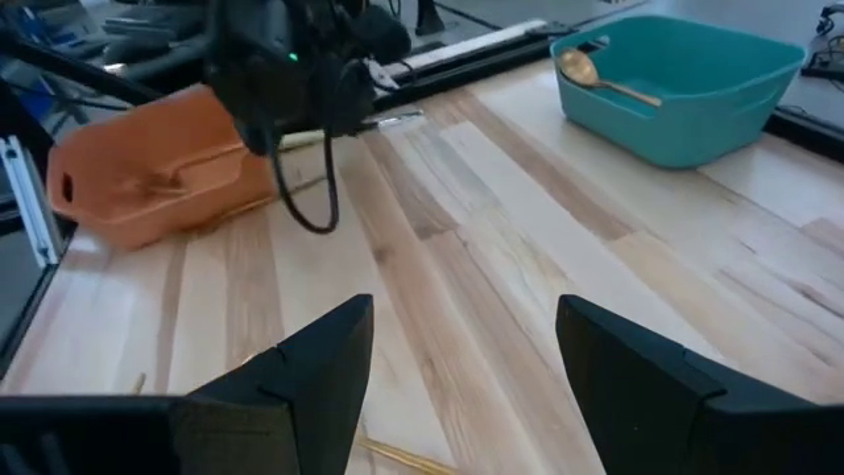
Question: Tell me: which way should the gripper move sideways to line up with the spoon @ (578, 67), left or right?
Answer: Right

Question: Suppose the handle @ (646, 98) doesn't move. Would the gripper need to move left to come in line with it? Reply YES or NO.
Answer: NO

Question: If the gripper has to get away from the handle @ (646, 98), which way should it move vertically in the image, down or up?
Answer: Down

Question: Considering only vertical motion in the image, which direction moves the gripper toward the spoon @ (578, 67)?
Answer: Up

